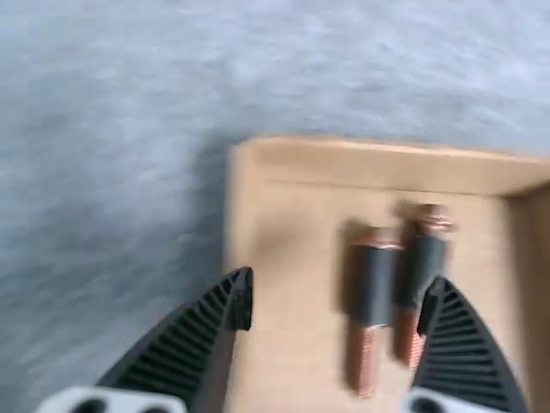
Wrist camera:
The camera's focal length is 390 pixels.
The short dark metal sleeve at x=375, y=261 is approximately 1.6 centimetres in width.
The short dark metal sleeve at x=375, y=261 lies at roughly 17.0 centimetres from the camera.
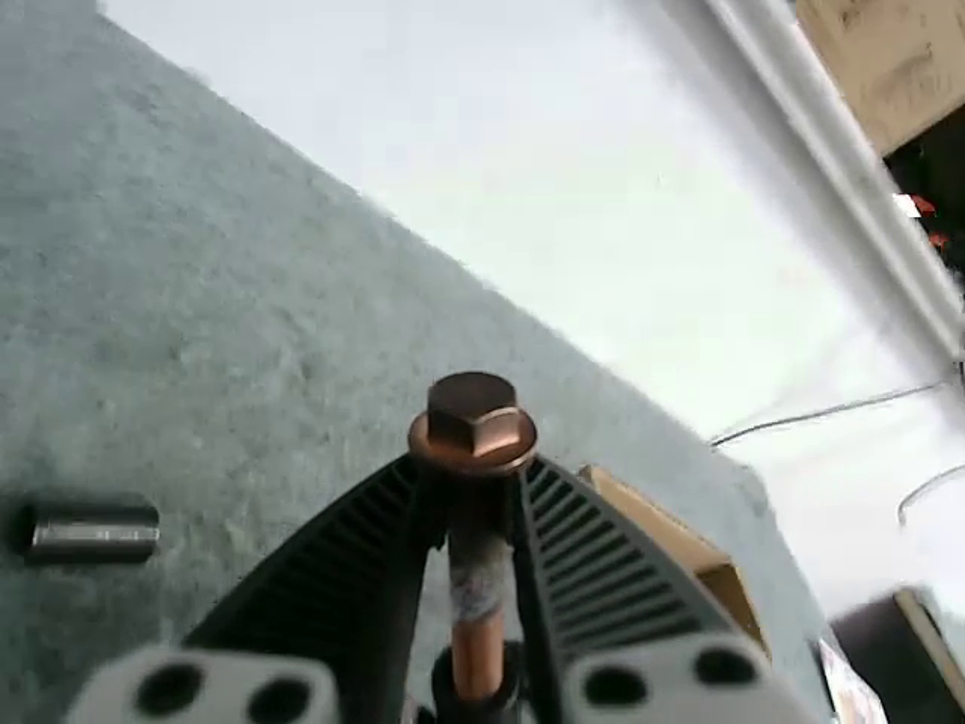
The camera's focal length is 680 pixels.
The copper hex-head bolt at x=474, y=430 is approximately 2.0 centimetres in width.
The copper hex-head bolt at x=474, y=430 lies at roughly 11.0 centimetres from the camera.
